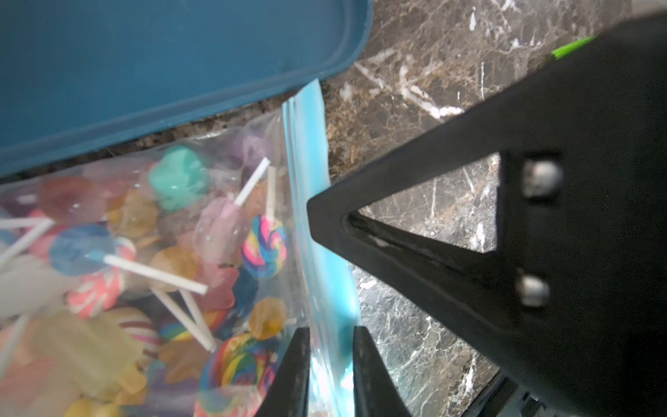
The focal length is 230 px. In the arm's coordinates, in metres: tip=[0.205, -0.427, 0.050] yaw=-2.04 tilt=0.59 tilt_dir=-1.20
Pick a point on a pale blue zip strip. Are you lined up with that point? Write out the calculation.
Pale blue zip strip: pixel (341, 311)
Spot straight below the gripper: (330, 340)
Error right in the picture ≈ 0.003 m
Error up in the picture ≈ 0.012 m
Picture right, in the arm's axes = (cos(yaw), sin(yaw)) = (cos(-2.04), sin(-2.04)) = (-0.452, -0.892)
Picture up, in the arm's axes = (-sin(yaw), cos(yaw)) = (0.892, -0.452)
Move = error right × picture right + error up × picture up = 0.003 × (-0.452, -0.892) + 0.012 × (0.892, -0.452) = (0.009, -0.008) m
Target = tip + move = (0.205, -0.427) + (0.009, -0.008) = (0.214, -0.435) m
Distance to move = √(0.009² + (-0.008)²) = 0.012 m
Lined up (within 0.02 m)? 0.012 < 0.02, so yes
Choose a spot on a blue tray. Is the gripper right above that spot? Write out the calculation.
Blue tray: pixel (112, 71)
Spot straight below the gripper: (330, 340)
Error right in the picture ≈ -0.075 m
Error up in the picture ≈ 0.097 m
Picture right, in the arm's axes = (cos(yaw), sin(yaw)) = (cos(-2.04), sin(-2.04)) = (-0.452, -0.892)
Picture up, in the arm's axes = (-sin(yaw), cos(yaw)) = (0.892, -0.452)
Move = error right × picture right + error up × picture up = -0.075 × (-0.452, -0.892) + 0.097 × (0.892, -0.452) = (0.120, 0.023) m
Target = tip + move = (0.205, -0.427) + (0.120, 0.023) = (0.325, -0.404) m
Distance to move = √(0.120² + 0.023²) = 0.122 m
Lined up (within 0.02 m)? 0.122 ≥ 0.02, so no
